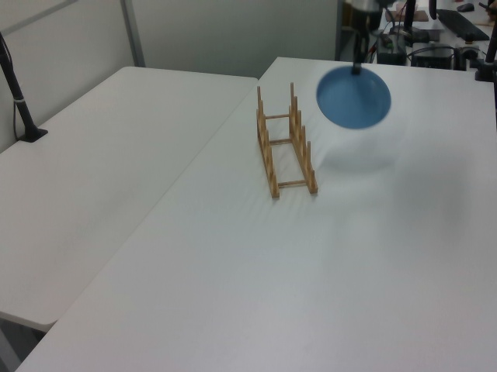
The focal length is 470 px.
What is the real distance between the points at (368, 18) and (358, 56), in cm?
9.7
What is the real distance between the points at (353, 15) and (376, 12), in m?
0.054
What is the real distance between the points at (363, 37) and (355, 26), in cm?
3.3
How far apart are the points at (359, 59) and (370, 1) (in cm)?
15.3
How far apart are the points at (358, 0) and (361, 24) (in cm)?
5.9
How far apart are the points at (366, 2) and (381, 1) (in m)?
0.115
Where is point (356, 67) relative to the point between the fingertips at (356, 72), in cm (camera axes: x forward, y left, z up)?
-2.6, 0.6, 0.8
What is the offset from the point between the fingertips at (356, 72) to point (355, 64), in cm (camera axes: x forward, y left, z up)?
-2.3, 0.7, 1.5
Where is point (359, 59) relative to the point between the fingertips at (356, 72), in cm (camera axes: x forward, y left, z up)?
-5.8, 0.3, 2.0
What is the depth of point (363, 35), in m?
1.181
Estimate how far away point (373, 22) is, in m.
1.160
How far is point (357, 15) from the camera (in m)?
1.162
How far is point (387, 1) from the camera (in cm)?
100.8
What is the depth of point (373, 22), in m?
1.162
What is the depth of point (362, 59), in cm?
123.0
